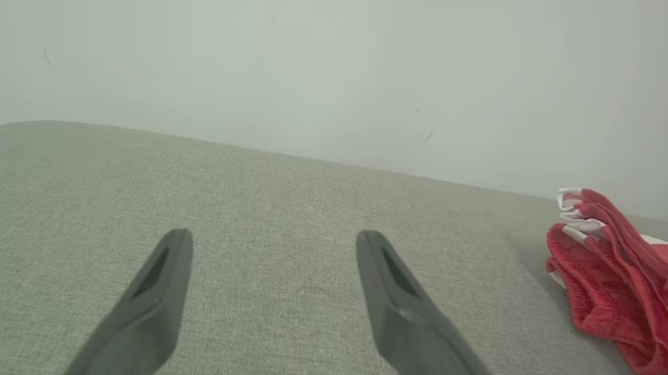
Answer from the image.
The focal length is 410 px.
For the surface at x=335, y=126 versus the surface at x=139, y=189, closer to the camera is the surface at x=139, y=189.
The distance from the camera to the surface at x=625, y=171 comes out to 75.8 cm.
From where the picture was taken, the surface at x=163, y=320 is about 7.6 cm away.
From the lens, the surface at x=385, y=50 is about 62.9 cm away.
